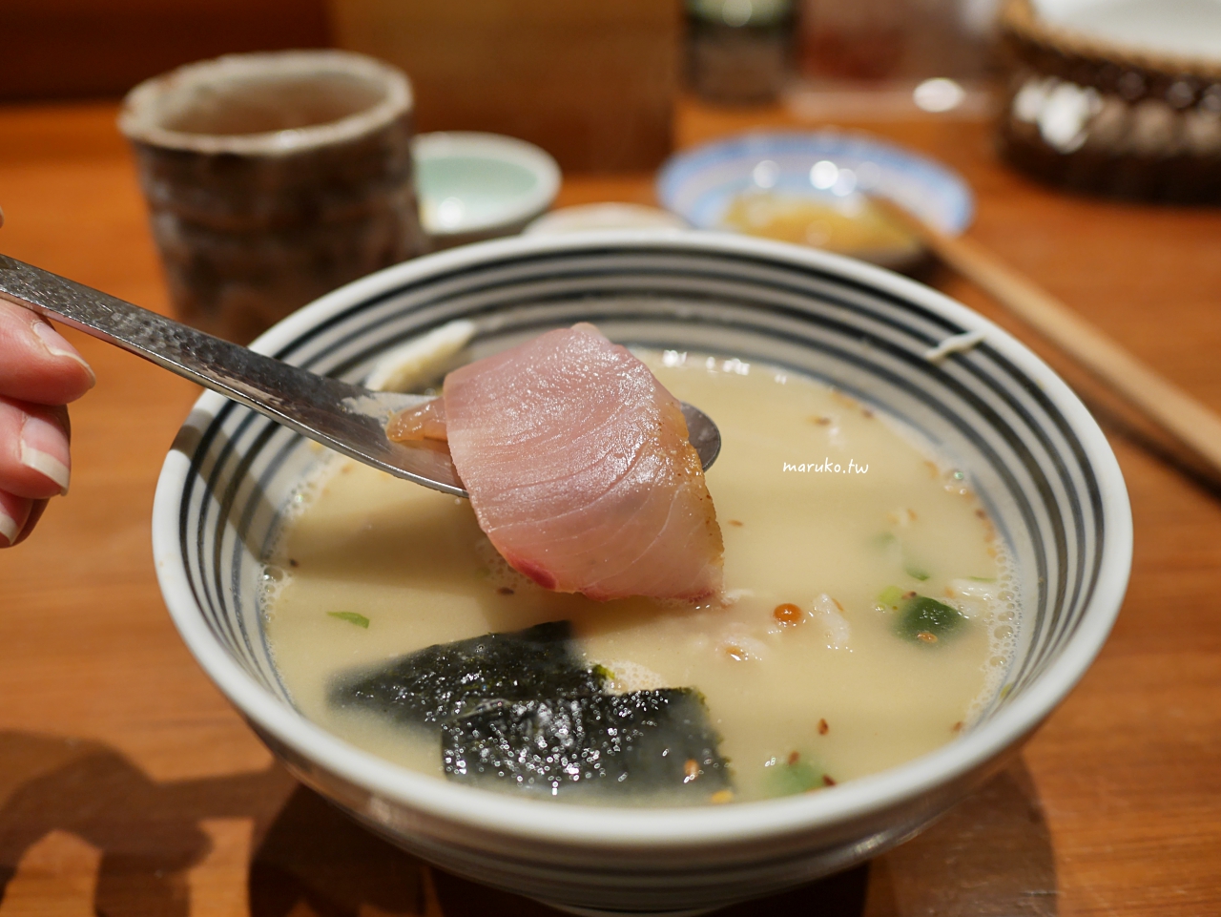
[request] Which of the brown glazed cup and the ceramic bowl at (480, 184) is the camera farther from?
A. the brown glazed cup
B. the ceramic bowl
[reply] B. the ceramic bowl
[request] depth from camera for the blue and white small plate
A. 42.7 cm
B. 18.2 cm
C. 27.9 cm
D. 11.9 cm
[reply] A. 42.7 cm
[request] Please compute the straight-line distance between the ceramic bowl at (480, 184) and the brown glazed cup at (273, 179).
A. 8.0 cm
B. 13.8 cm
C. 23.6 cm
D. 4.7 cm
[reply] B. 13.8 cm
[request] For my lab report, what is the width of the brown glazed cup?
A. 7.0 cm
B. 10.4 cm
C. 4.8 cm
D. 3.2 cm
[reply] A. 7.0 cm
